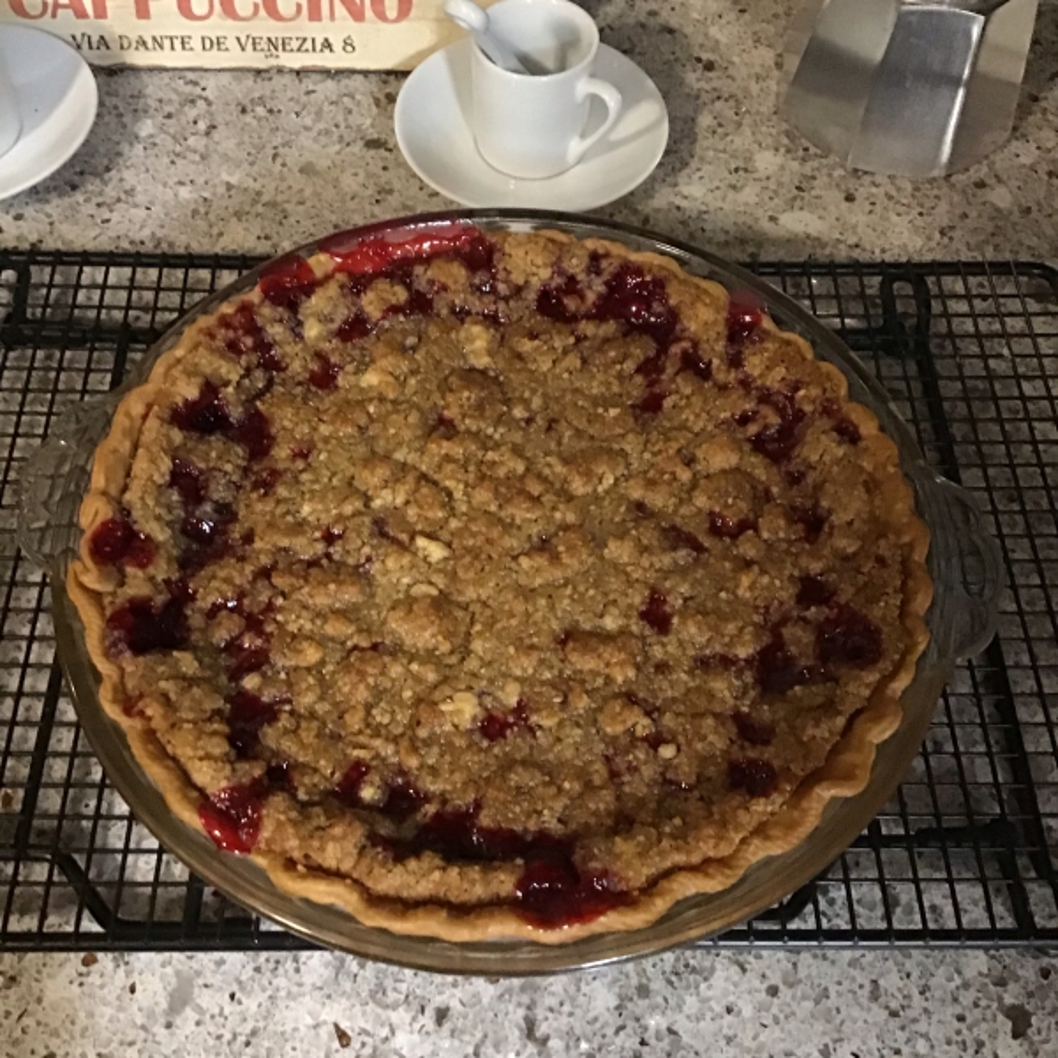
how far away is the white saucer seen at [482, 182] from the camera in this shot
[cm]

65.7

how far away is point [591, 625] from the camera in this shot
[cm]

53.9

how far away is the glass pie dish seen at [506, 958] from the camera in this shot
[cm]

48.5

